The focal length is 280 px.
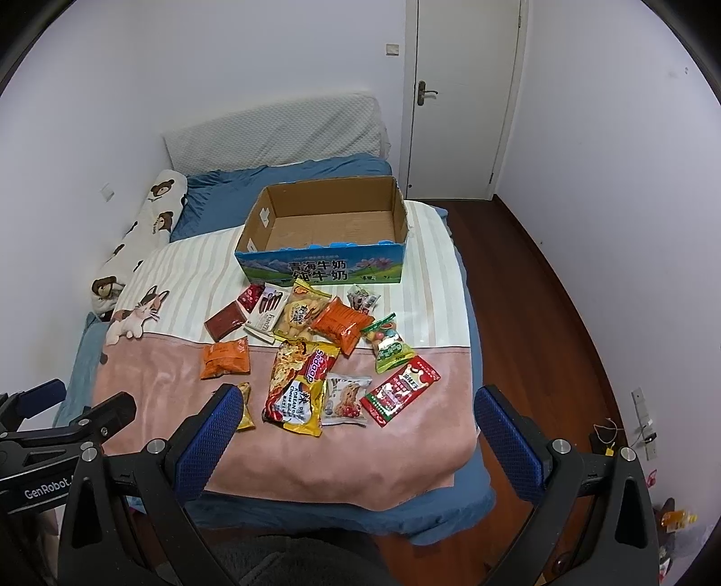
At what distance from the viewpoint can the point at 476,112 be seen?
1.448 m

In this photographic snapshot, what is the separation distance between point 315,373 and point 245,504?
404mm

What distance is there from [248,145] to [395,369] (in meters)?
1.646

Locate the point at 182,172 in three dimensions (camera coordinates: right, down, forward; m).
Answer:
(-1.214, -0.872, 1.426)

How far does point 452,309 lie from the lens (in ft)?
1.684

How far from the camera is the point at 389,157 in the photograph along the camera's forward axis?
5.667 feet

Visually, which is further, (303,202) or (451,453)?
(303,202)

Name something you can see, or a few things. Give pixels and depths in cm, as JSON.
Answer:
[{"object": "closed door", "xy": [464, 90], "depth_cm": 131.8}, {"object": "open cardboard box", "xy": [322, 266], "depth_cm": 50.6}, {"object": "orange packet", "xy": [225, 359], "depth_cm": 46.0}, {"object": "red sachet", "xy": [401, 390], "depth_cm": 43.8}, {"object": "large noodle bag", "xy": [300, 388], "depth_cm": 42.7}]

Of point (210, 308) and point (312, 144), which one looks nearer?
point (210, 308)

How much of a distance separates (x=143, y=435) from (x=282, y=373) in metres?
0.326

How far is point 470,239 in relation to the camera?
1776 millimetres

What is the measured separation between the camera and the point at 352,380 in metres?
0.439

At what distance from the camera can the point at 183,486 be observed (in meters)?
0.061

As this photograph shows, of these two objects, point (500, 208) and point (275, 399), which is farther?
point (500, 208)

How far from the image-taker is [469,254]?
169.3 centimetres

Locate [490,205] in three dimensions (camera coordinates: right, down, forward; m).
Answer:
(1.042, -0.807, 2.047)

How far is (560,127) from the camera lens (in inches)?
41.95

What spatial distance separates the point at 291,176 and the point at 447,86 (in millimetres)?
1135
